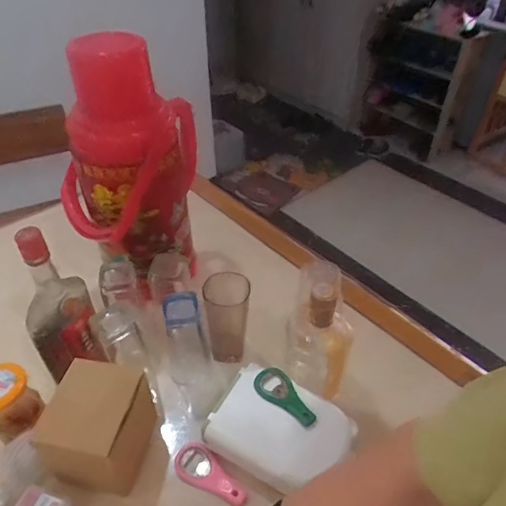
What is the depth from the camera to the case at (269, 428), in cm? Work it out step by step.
Opposite edges: (230, 387), (342, 459)
Real size across the line of sight ~ 16.9 cm
Size in pixels = sqrt((342 - 230)**2 + (459 - 387)**2) = 133 px
Focal length ~ 430 px
Distance from the camera = focal length * real size / size in pixels = 430 * 16.9 / 133 = 54.6 cm
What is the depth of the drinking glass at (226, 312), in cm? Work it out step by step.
Opposite edges: (226, 271), (226, 363)
Real size across the line of sight ~ 13.4 cm
Size in pixels = 363 - 271 = 92 px
Distance from the camera = focal length * real size / size in pixels = 430 * 13.4 / 92 = 62.6 cm
